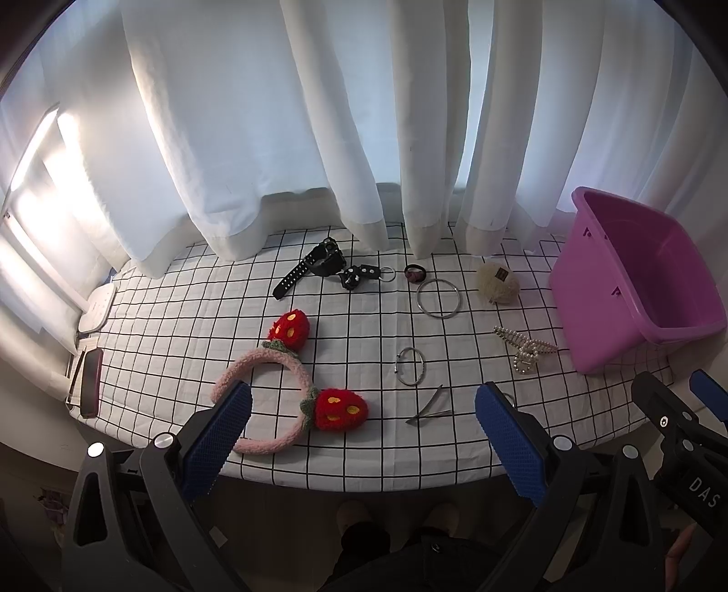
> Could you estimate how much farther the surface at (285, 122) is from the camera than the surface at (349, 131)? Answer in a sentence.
My estimate is 7 cm.
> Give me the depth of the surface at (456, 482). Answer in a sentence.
I'd estimate 29 cm.
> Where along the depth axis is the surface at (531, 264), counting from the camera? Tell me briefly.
About 45 cm from the camera.
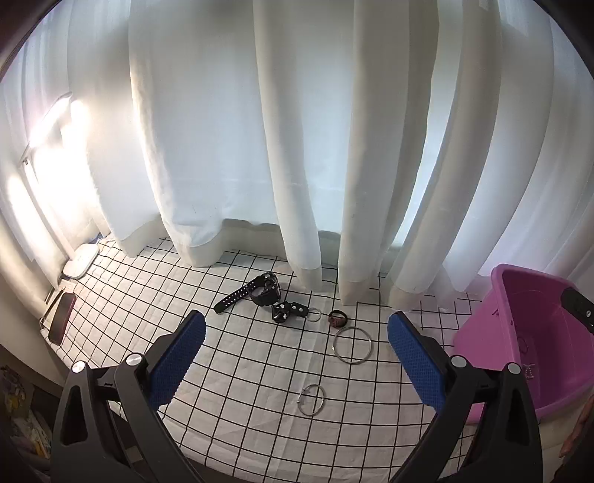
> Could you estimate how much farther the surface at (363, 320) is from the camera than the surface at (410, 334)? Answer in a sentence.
My estimate is 32 cm.
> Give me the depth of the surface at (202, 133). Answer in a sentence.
I'd estimate 33 cm.
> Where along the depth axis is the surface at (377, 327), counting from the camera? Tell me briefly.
About 39 cm from the camera.
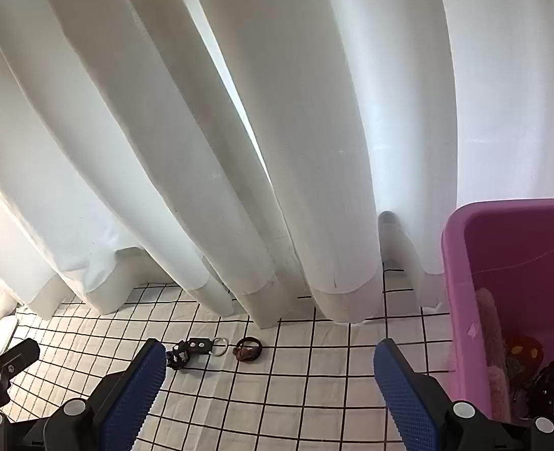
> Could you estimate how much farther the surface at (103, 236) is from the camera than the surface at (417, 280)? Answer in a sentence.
My estimate is 14 cm.
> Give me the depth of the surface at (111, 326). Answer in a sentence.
I'd estimate 49 cm.
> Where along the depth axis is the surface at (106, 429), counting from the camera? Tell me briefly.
About 6 cm from the camera.
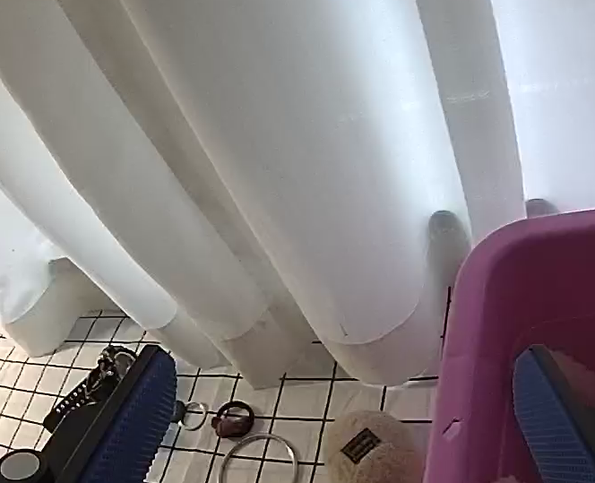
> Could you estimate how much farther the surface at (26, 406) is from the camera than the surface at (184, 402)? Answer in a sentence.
My estimate is 8 cm.
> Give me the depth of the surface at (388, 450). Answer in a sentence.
I'd estimate 35 cm.
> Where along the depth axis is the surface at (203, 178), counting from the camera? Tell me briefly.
About 36 cm from the camera.
